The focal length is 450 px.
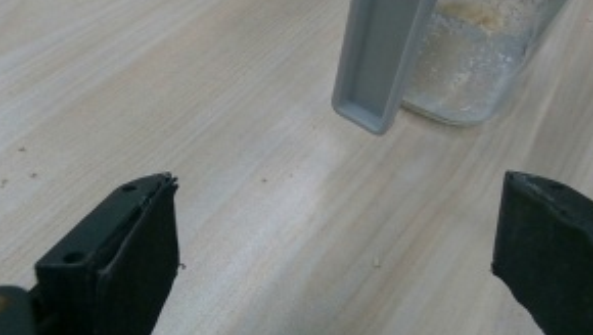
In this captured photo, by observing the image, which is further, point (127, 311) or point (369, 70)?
point (369, 70)

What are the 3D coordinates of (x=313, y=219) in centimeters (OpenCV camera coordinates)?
(0.6, 1.8, 15.8)

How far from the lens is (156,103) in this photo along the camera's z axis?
186 mm

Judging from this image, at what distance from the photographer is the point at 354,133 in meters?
0.181

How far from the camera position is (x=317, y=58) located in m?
0.206

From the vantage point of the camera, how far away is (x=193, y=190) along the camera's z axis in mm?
163

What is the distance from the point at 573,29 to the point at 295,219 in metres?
0.185

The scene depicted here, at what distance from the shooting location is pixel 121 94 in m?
0.188

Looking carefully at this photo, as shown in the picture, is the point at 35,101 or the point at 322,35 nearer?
the point at 35,101

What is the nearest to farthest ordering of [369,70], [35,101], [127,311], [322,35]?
[127,311]
[369,70]
[35,101]
[322,35]

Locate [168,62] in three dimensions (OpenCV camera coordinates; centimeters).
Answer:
(-5.7, -4.7, 20.0)

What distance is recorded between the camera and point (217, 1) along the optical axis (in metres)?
0.228

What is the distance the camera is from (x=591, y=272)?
6.9cm

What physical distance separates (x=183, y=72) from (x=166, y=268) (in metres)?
0.125

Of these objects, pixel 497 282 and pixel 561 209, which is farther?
pixel 497 282

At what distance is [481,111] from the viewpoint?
17.4cm

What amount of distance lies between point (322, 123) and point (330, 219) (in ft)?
0.147

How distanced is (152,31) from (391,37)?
13.1cm

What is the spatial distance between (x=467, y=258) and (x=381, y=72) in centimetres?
7.0

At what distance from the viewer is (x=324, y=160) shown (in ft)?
0.567

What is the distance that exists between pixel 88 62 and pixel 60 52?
0.016 m

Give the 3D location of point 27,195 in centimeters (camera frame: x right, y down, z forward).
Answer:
(-9.6, 1.0, 15.9)

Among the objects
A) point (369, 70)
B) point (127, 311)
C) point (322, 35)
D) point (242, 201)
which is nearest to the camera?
point (127, 311)
